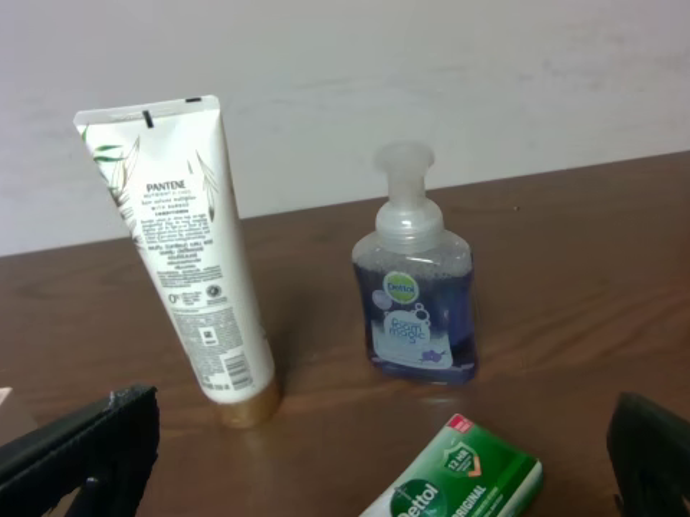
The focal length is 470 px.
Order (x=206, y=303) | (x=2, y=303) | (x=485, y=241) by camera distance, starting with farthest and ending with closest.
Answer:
(x=2, y=303)
(x=485, y=241)
(x=206, y=303)

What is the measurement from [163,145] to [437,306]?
179 mm

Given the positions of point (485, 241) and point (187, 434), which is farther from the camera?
point (485, 241)

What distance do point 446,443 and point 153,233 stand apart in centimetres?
19.1

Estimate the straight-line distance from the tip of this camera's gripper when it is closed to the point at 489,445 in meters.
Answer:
0.171

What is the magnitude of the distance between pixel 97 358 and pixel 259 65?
34.5cm

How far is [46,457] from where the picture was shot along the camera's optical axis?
0.236 ft

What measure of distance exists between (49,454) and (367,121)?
540 mm

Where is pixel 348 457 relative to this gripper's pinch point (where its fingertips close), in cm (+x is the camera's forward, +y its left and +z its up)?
(19.3, 0.4, -8.8)

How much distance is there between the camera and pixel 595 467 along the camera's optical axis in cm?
25.3

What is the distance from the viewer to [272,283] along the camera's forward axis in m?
0.475

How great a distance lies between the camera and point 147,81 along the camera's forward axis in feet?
1.748

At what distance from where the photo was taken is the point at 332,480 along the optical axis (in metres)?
0.276

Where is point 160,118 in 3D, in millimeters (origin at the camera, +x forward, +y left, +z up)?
(234, 90, 69)

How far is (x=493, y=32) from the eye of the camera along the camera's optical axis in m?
0.528

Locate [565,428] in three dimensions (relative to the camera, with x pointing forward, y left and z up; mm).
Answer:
(278, -137, -105)

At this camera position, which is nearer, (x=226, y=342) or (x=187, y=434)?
(x=226, y=342)

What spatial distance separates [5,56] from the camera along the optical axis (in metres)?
0.513

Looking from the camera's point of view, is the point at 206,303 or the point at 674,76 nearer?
the point at 206,303

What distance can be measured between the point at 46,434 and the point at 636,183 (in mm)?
644

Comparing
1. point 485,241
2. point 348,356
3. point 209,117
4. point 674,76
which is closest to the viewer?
point 209,117

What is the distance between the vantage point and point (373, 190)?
0.616 meters

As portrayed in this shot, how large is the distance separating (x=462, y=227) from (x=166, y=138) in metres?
0.361

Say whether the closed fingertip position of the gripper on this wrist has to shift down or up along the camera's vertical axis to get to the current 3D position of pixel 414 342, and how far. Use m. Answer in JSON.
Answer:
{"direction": "down", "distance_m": 0.022}

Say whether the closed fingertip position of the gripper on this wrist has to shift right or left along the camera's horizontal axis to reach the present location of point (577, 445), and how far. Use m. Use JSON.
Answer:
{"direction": "right", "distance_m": 0.131}

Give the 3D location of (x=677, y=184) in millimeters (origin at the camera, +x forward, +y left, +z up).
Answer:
(536, -406, 90)

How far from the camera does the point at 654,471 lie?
0.251ft
